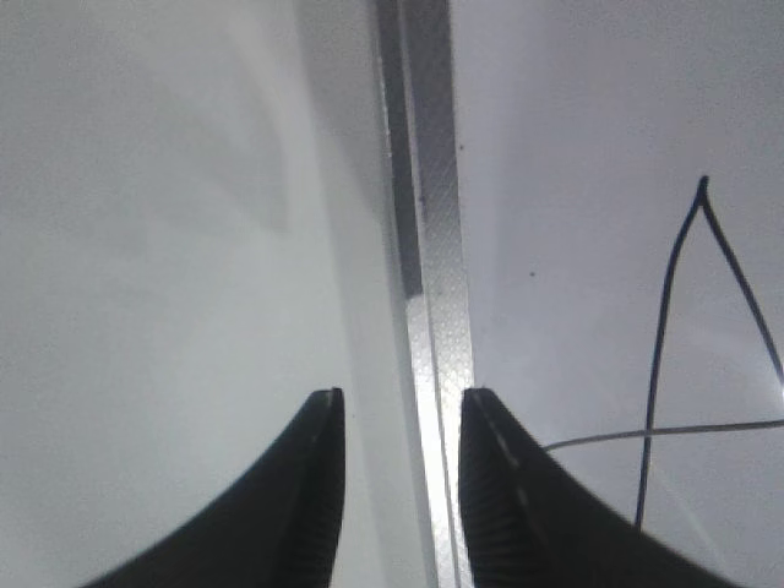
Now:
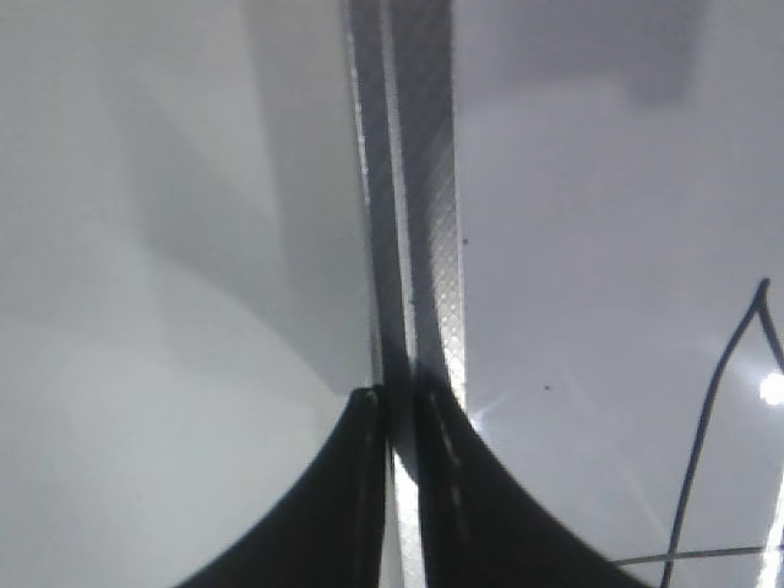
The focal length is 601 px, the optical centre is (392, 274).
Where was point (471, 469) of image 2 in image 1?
on the gripper
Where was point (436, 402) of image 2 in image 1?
on the gripper
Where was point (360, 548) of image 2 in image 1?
on the gripper
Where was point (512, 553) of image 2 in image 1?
on the gripper
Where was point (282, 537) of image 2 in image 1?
on the gripper
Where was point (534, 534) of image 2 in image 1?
on the gripper
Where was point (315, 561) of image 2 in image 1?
on the gripper
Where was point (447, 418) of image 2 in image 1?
on the gripper
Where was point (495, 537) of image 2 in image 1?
on the gripper
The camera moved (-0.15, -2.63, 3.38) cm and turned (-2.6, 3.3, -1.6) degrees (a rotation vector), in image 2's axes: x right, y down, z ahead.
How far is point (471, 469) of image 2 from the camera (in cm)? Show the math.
Same point in image 1: it moves with the camera, so can't triangulate
Depth ≈ 8.6 cm
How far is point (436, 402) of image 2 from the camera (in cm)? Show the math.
Same point in image 1: it moves with the camera, so can't triangulate
Depth ≈ 10.7 cm
